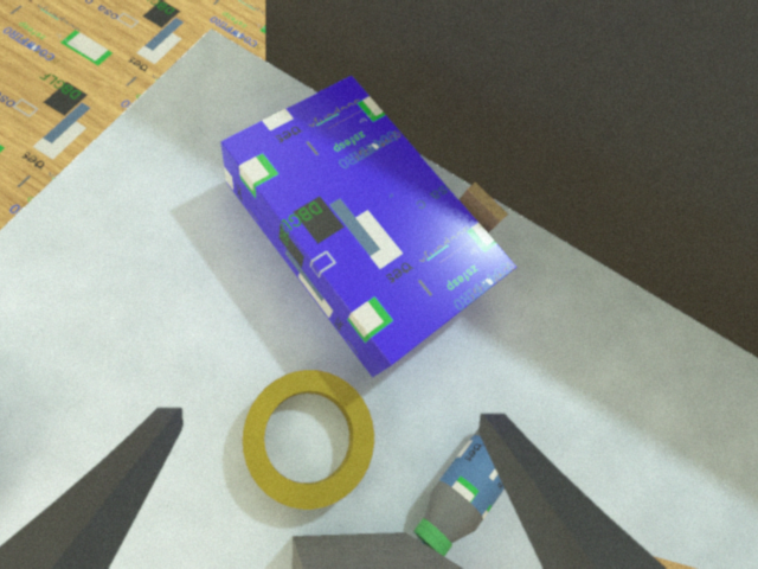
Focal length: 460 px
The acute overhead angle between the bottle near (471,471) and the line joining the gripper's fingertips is 48 deg.
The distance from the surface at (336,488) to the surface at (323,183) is 26 centimeters.
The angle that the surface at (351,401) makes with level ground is 0 deg.
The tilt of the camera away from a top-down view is 24 deg.
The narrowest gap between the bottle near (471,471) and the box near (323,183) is 9 centimeters.
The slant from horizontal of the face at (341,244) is 0 deg.
